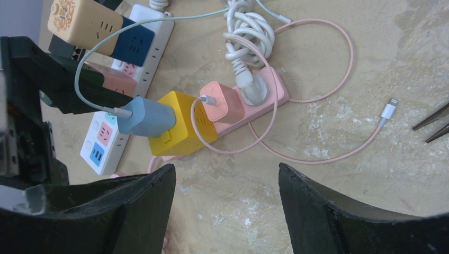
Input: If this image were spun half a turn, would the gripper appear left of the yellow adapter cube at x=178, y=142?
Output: yes
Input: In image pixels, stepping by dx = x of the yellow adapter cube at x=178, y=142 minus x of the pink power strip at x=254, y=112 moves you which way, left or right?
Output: left
